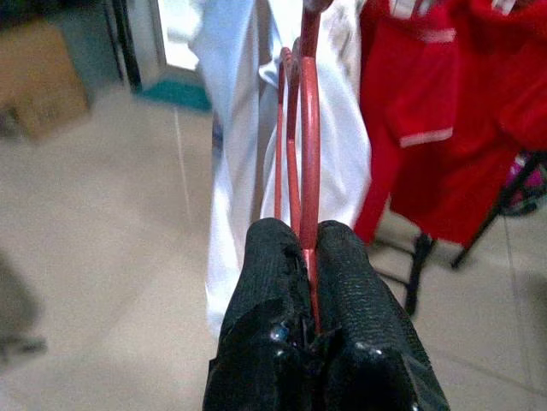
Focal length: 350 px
**I need to know: is pixel [49, 327] nearer the camera than pixel [425, 358] is? Yes or no?**
No.

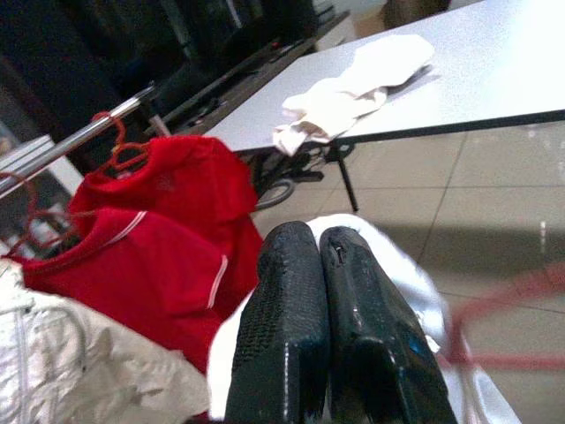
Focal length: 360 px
**I need to know: is pixel [70, 368] nearer the camera than pixel [217, 157] is? Yes or no?**
Yes.

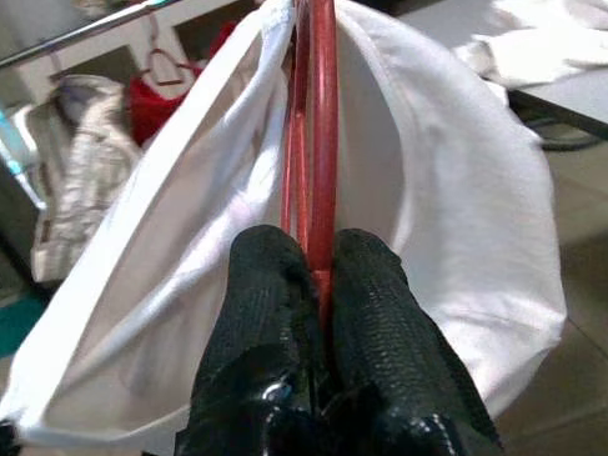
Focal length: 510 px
**I need to know: is pixel [251, 287] nearer the camera than pixel [104, 94] is? Yes or no?**
Yes.

